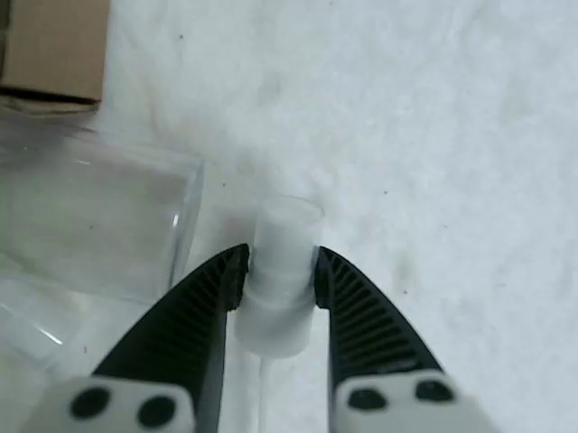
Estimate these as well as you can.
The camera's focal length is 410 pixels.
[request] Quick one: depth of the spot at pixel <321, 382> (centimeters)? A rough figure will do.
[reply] Roughly 16cm.
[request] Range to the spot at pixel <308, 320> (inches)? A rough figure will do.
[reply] Approximately 5in.
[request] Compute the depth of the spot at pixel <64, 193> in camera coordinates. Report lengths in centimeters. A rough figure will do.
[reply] I'd estimate 14cm.
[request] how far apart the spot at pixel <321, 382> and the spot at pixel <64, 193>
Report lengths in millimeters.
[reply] Approximately 118mm.
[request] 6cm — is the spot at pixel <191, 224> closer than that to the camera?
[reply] no
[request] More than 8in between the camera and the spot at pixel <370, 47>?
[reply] no
